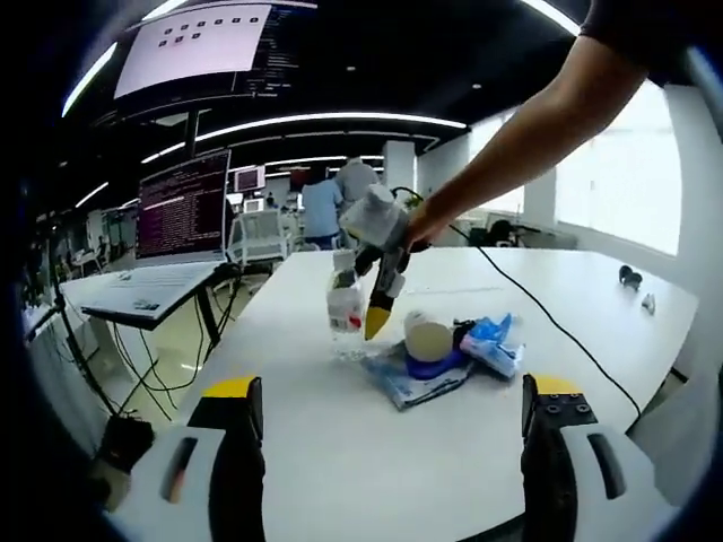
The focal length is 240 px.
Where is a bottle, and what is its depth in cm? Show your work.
Position in the image: (345, 296)
Edge pixels: (327, 304), (363, 304)
Apparent span = 363 − 327 = 36 px
Actual span ≈ 5.4 cm
Distance from the camera = focal length × actual span ÷ apparent span = 240 × 5.4 ÷ 36 = 36.0 cm
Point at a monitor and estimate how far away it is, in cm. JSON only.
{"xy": [192, 219], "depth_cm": 39.4}
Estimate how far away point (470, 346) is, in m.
0.35
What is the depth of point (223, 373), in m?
0.31
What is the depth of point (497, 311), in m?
0.55
